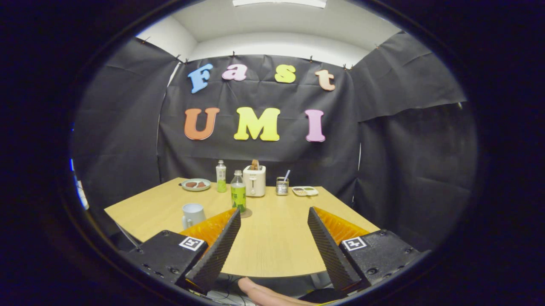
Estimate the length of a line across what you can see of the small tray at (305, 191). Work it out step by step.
Real size ~ 16.2 cm
Edges: (292, 191), (318, 191)
Apparent size = 318 - 292 = 26 px
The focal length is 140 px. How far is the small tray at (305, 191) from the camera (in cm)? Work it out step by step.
Depth = focal length * real size / apparent size = 140 * 16.2 / 26 = 87.2 cm
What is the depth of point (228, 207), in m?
0.56
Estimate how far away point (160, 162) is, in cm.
92.1
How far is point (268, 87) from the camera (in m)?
1.03
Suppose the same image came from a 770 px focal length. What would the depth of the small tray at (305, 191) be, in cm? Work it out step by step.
Depth = focal length * real size / apparent size = 770 * 16.2 / 26 = 479.8 cm
